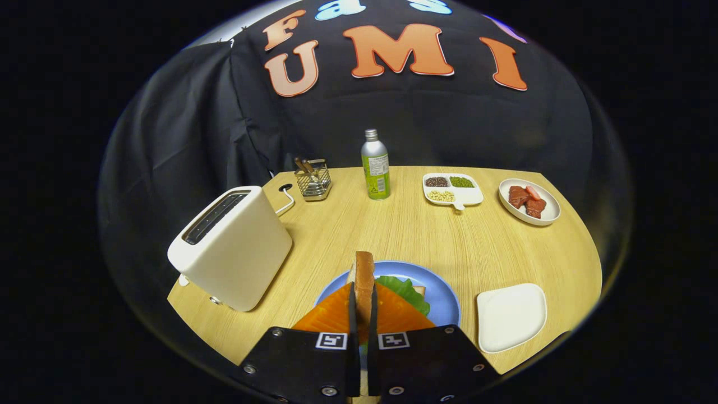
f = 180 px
### Give a pixel on the white toaster, and its distance along the optical axis in m. Return JSON.
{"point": [233, 247], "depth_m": 0.211}

### Give a pixel on the green bottle, and its distance along the optical axis in m. Return JSON.
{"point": [376, 165], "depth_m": 0.426}

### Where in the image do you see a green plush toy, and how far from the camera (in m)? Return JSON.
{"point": null, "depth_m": null}

### Give the pixel coordinates of a blue plate. Return JSON.
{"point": [443, 294]}

